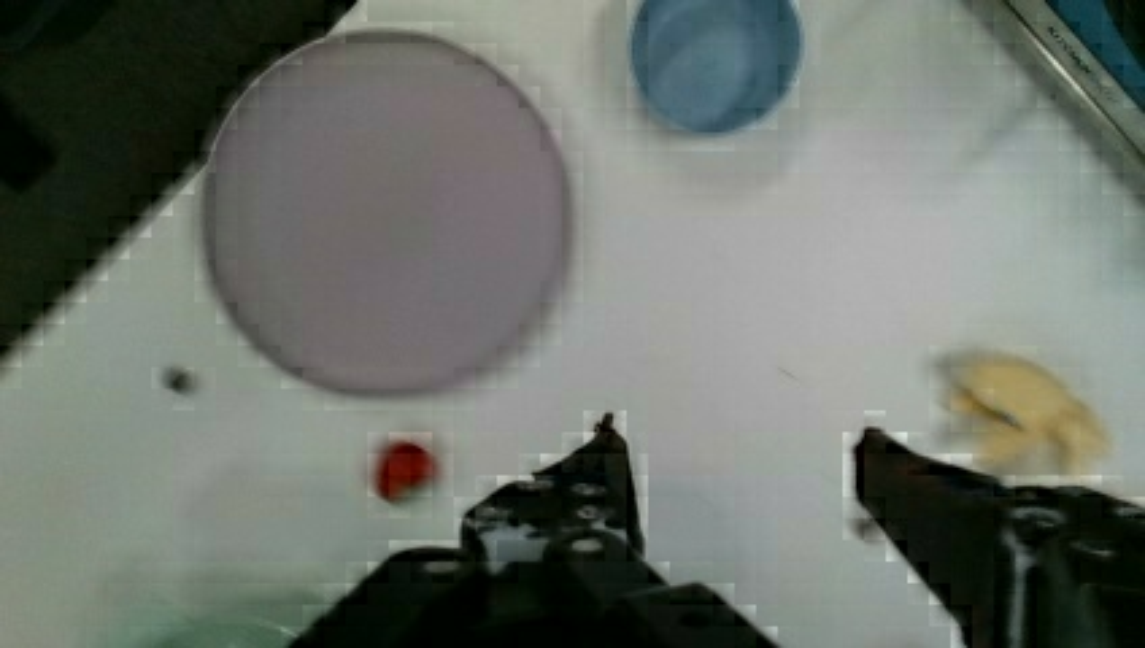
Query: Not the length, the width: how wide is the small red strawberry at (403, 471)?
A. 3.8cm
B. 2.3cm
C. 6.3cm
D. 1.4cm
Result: A
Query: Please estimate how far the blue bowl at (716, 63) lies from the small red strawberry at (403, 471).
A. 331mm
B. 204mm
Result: A
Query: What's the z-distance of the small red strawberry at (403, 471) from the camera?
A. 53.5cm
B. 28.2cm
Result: A
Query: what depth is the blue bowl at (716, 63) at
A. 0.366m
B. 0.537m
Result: B
